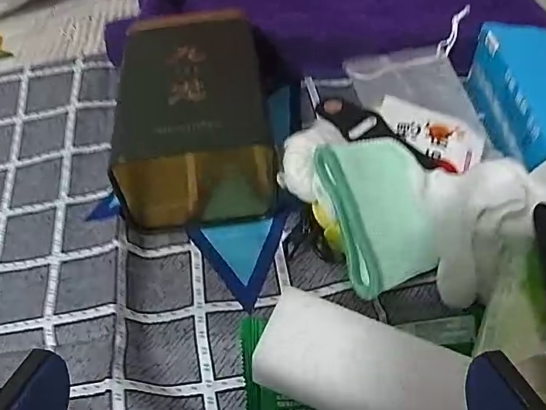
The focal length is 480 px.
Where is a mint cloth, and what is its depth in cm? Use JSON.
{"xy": [378, 208], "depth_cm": 20.3}
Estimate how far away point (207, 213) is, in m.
0.251
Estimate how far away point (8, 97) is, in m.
0.309
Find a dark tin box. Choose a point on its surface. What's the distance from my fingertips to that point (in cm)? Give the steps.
Where the fingertips would meet: pixel (267, 342), depth ≈ 13.1 cm
Dark tin box: pixel (192, 123), depth ≈ 21.9 cm
Ahead = object depth - fingertip depth = 21.9 - 13.1 = 8.8 cm
Right of the fingertips ≈ -3.5 cm
Down from the fingertips ≈ -8.0 cm
Total distance = sqrt(ahead^2 + right^2 + down^2) = sqrt(8.8^2 + (-3.5)^2 + (-8.0)^2) = 12.4 cm
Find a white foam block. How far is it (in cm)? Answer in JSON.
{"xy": [355, 370], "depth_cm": 15.3}
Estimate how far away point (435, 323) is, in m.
0.213
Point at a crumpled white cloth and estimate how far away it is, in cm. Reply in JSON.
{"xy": [494, 216], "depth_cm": 19.9}
